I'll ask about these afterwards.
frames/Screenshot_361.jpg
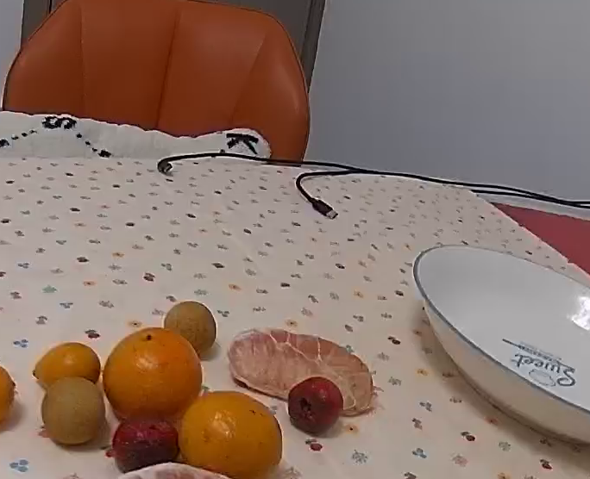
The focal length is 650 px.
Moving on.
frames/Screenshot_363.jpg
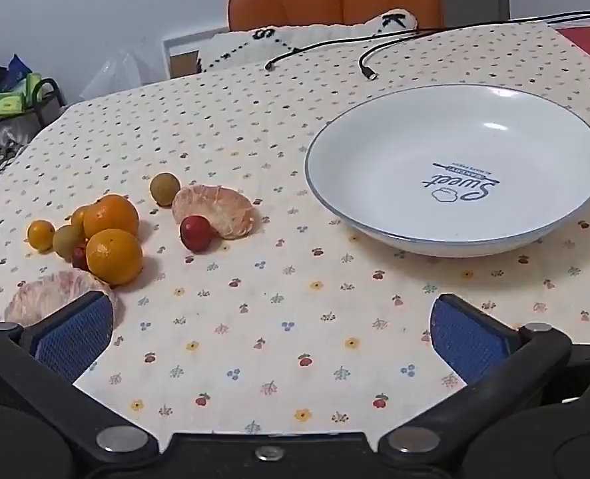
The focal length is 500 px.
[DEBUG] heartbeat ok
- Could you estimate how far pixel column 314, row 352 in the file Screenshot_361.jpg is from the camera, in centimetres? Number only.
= 30.6
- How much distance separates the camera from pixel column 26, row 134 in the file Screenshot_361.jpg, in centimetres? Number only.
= 85.6
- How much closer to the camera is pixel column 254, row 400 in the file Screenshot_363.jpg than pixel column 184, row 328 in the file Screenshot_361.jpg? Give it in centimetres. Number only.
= 6.6
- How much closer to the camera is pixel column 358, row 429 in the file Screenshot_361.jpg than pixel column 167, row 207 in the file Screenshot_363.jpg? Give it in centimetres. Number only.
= 10.7
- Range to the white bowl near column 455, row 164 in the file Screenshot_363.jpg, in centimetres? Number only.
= 35.7
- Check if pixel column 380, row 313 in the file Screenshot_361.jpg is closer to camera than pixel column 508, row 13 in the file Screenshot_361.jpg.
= Yes.
